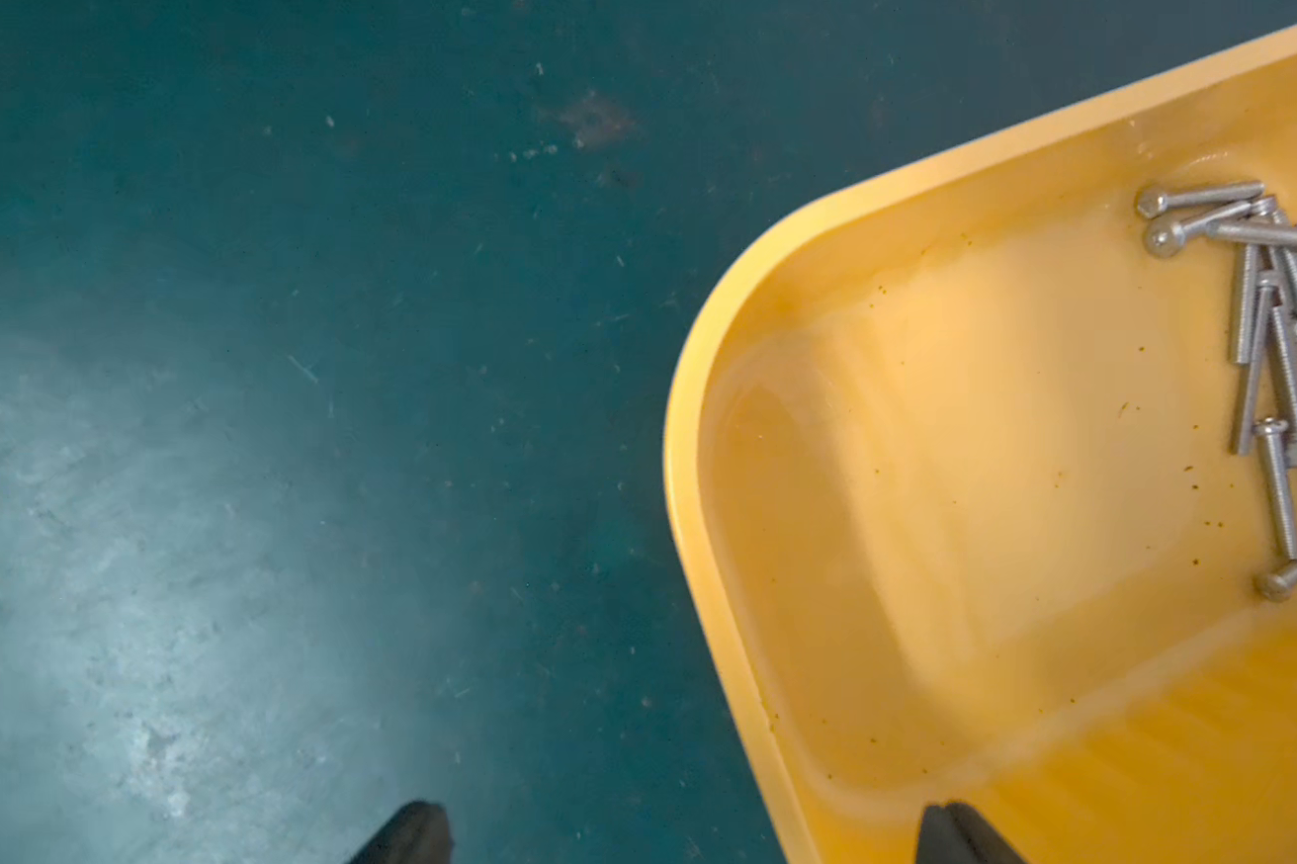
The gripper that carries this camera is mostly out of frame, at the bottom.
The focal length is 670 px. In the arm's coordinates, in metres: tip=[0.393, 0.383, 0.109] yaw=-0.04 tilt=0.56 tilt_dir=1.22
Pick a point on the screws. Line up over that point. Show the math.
Screws: pixel (1291, 371)
Going straight down, the gripper lands at: (594, 690)
Offset right in the image ≈ 0.228 m
Offset up in the image ≈ 0.093 m
Image right, in the arm's axes = (cos(yaw), sin(yaw)) = (cos(-0.04), sin(-0.04)) = (0.999, -0.040)
Image up, in the arm's axes = (-sin(yaw), cos(yaw)) = (0.040, 0.999)
Move = offset right · image right + offset up · image up = 0.228 · (0.999, -0.040) + 0.093 · (0.040, 0.999) = (0.231, 0.084) m
New position = tip + move = (0.393, 0.383) + (0.231, 0.084) = (0.624, 0.467) m
Length of the move = √(0.231² + 0.084²) = 0.246 m
Already lined up (within 0.02 m)? 0.246 ≥ 0.02, so no
